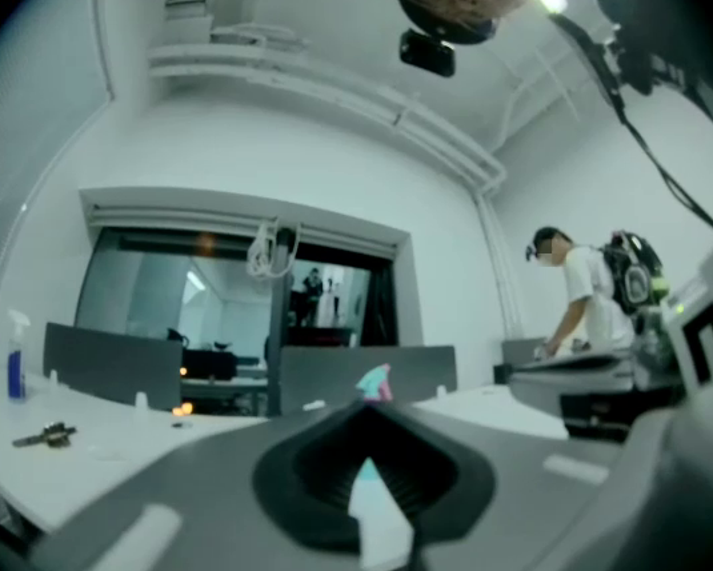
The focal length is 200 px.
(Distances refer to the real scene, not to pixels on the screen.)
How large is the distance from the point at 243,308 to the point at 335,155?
49.20 inches

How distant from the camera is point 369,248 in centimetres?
136.3

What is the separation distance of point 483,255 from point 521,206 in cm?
86.4

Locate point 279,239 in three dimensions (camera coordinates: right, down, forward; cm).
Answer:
(-47.5, -28.7, 119.1)

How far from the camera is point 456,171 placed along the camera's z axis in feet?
6.356

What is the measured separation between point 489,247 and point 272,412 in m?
2.223

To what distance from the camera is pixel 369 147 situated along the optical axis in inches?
60.19

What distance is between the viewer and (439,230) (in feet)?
4.846

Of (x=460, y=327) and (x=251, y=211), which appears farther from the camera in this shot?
(x=460, y=327)

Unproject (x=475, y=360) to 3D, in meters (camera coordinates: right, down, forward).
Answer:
(0.817, 0.511, 1.194)

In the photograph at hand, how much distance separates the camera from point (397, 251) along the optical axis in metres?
1.432

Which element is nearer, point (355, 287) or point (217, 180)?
point (217, 180)

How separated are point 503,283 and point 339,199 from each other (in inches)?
62.85

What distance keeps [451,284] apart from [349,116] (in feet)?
5.556

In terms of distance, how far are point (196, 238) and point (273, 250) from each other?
2.130 ft

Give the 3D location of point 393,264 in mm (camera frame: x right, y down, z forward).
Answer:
(272, -154, 1454)

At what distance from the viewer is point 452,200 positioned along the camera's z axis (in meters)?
1.763

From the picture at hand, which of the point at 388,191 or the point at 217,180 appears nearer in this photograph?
the point at 217,180

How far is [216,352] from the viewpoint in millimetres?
1248

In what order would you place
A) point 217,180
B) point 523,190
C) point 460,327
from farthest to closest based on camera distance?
point 523,190
point 460,327
point 217,180

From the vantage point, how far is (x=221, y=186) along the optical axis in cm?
89.9

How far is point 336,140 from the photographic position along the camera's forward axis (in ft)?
4.556

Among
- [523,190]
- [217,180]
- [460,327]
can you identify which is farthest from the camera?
[523,190]
